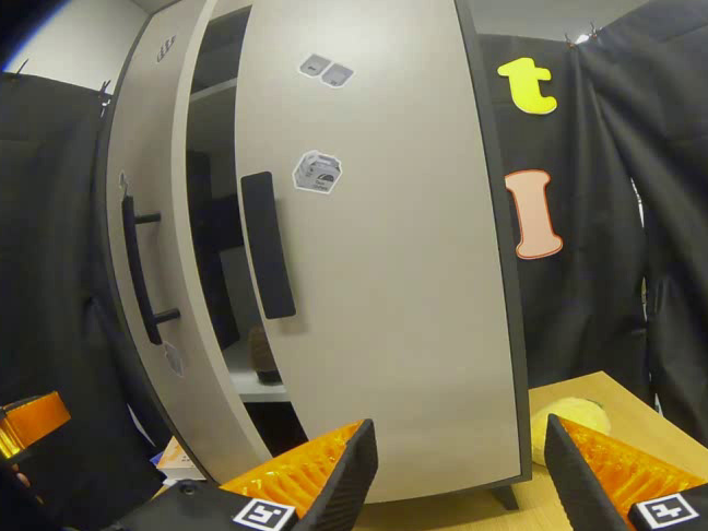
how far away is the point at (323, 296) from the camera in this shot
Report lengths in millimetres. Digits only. 329
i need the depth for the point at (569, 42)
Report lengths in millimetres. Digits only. 917
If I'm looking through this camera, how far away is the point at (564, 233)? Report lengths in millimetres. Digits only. 963
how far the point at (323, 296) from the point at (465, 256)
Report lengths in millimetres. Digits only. 143
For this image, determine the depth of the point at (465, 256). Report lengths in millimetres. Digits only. 321
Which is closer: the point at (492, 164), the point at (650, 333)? point at (492, 164)
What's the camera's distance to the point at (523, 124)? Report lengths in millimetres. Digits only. 947
